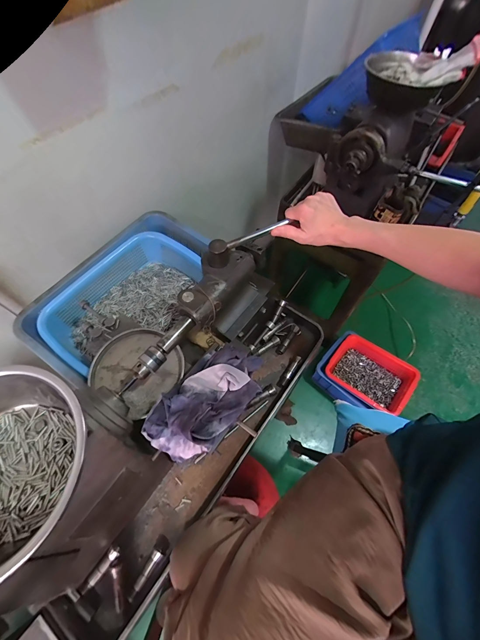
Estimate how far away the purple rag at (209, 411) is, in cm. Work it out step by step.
Edges: (247, 351), (163, 452)
Actual size ≈ 18.2 cm
Size in the image = sqrt((247 - 163)^2 + (452 - 351)^2) = 131 px
Focal length ≈ 280 px
Depth = focal length * actual size / size in the image = 280 * 18.2 / 131 = 38.9 cm
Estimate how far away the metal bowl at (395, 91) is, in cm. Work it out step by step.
Edges: (366, 86), (443, 86)
Actual size ≈ 17.8 cm
Size in the image = 443 - 366 = 77 px
Depth = focal length * actual size / size in the image = 280 * 17.8 / 77 = 64.7 cm
